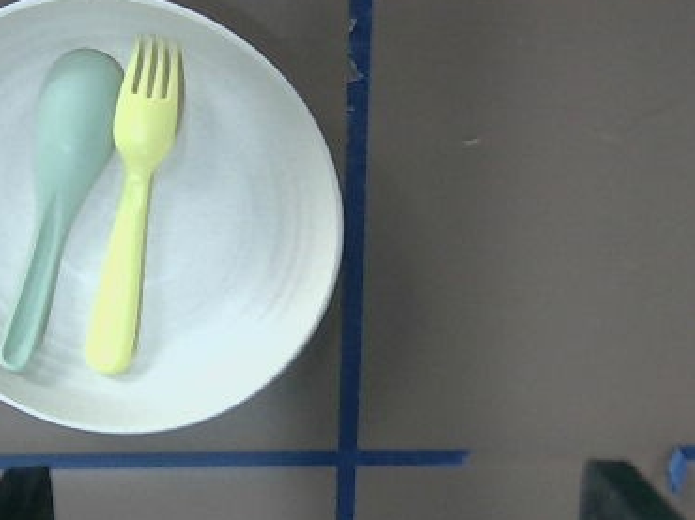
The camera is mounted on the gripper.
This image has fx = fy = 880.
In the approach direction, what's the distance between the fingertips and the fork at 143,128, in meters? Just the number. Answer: 0.221
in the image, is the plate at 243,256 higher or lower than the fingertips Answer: higher
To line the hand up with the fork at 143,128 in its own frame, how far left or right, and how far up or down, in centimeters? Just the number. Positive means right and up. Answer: [-6.2, 5.4]
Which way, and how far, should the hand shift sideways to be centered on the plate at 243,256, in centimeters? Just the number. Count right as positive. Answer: -2.1
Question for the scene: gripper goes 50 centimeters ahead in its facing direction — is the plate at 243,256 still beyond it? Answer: no
